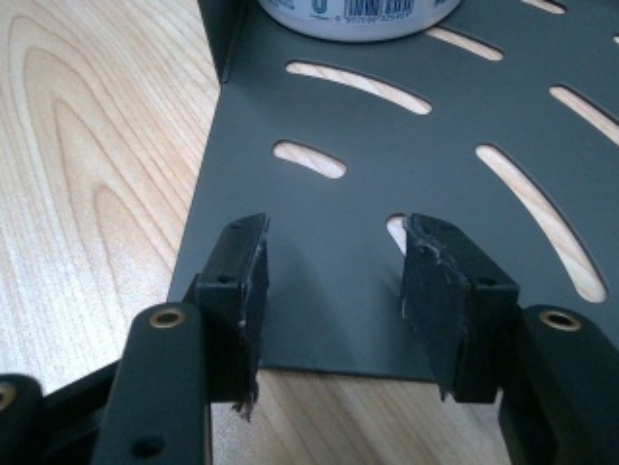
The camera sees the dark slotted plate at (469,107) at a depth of 14.6 cm.
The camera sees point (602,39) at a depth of 16.1 cm.
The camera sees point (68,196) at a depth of 13.3 cm.
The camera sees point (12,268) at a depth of 12.1 cm.
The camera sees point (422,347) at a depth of 9.1 cm.
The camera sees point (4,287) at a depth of 11.8 cm.
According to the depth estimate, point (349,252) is 10.2 cm from the camera.
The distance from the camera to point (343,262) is 10.1 cm.
